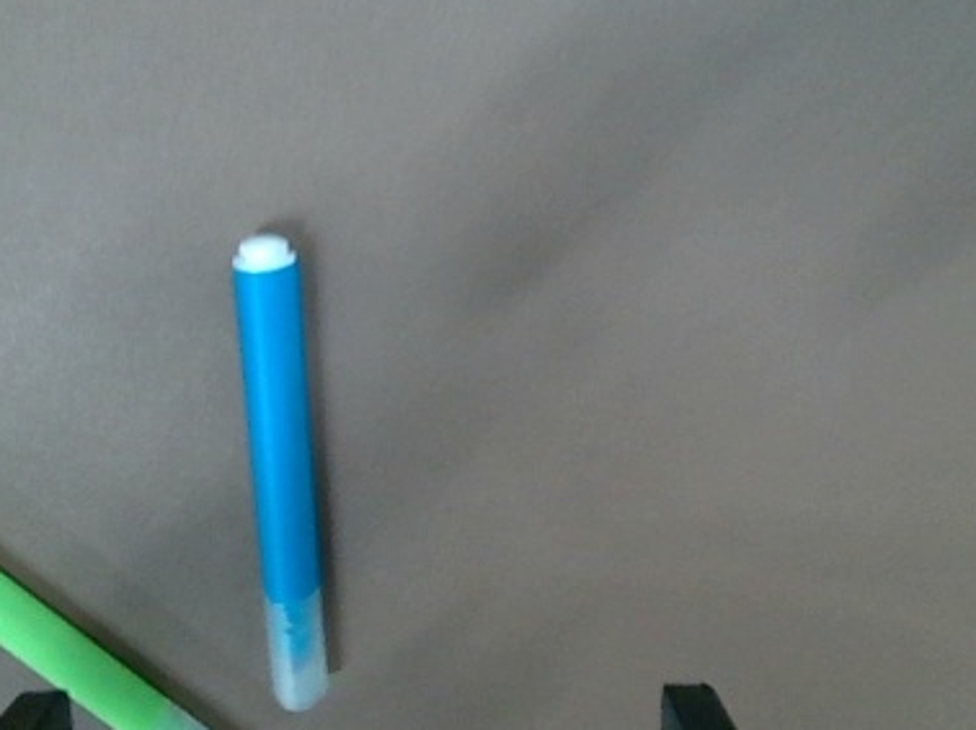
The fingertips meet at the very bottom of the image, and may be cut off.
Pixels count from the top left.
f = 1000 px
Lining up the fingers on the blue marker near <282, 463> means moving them 2.7 cm left and 1.8 cm up.
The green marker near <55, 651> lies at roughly 27.5 cm from the camera.
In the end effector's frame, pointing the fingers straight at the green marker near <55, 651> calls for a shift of 9.3 cm left and 3.8 cm down.
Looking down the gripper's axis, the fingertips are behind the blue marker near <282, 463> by 9.6 cm.
